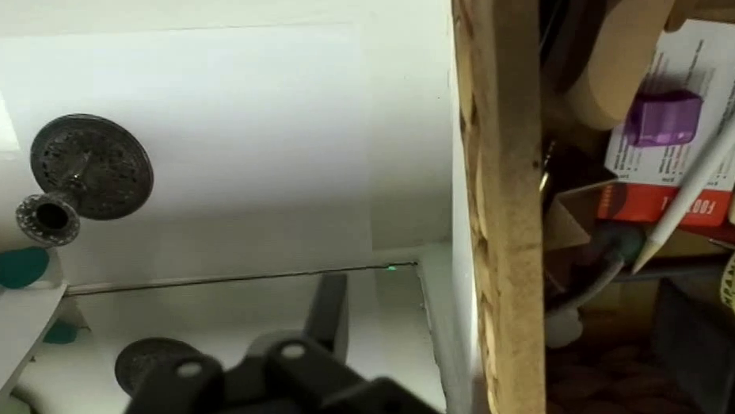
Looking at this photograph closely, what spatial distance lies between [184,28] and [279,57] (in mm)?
71

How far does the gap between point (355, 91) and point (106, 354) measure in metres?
0.362

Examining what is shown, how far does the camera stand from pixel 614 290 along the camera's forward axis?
29.0 centimetres

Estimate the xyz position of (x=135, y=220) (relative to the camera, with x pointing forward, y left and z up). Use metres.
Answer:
(0.517, 0.202, -0.012)

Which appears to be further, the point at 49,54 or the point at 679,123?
the point at 49,54

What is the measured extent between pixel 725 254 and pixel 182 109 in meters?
0.390

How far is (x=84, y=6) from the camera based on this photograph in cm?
43.4

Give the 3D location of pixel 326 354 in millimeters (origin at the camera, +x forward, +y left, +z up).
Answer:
(114, 8, -29)

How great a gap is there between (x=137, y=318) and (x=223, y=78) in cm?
25.5

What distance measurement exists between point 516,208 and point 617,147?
0.385ft

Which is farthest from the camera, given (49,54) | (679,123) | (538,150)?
(49,54)

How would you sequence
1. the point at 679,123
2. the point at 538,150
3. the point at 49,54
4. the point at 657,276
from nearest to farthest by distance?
the point at 538,150
the point at 679,123
the point at 657,276
the point at 49,54

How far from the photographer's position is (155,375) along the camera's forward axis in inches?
4.21

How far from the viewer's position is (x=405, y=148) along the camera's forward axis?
1.640ft

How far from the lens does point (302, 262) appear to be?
0.546 meters

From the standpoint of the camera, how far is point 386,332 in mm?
591

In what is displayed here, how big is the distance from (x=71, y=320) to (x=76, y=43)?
0.263m

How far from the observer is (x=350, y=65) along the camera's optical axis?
0.464 metres

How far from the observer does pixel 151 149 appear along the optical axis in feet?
1.598

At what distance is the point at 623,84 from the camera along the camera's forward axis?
217mm

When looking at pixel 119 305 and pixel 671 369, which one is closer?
pixel 671 369

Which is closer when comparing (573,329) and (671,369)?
(671,369)

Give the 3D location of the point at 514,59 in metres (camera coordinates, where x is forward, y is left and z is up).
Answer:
(0.131, -0.033, 0.033)
